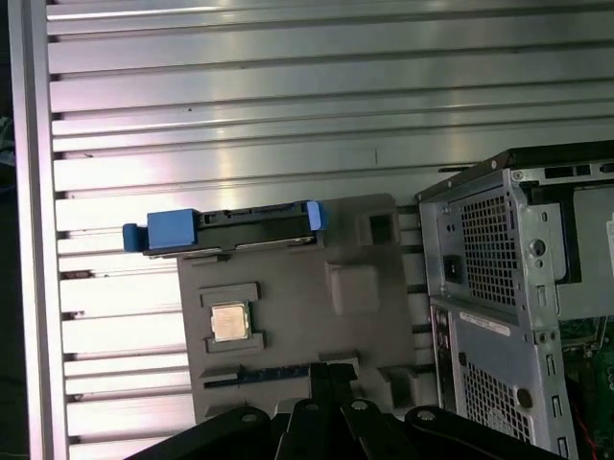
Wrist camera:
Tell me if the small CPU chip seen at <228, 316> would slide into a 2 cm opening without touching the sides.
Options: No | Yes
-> No
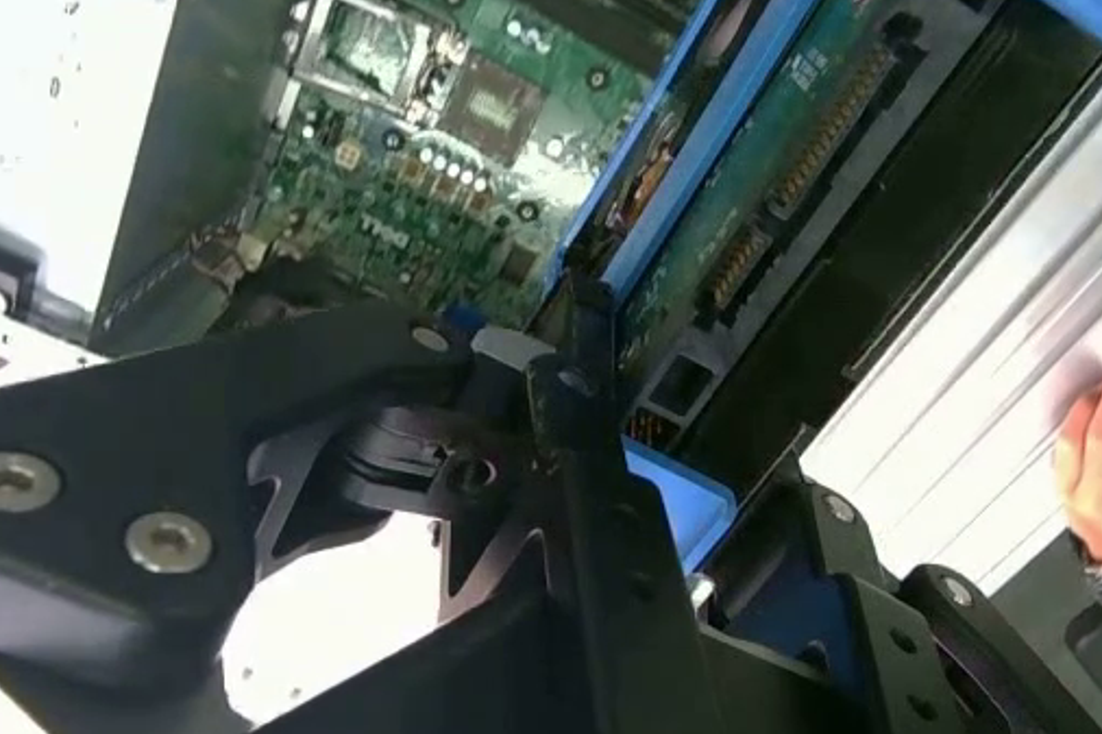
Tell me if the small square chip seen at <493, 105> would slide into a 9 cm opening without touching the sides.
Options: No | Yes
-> Yes
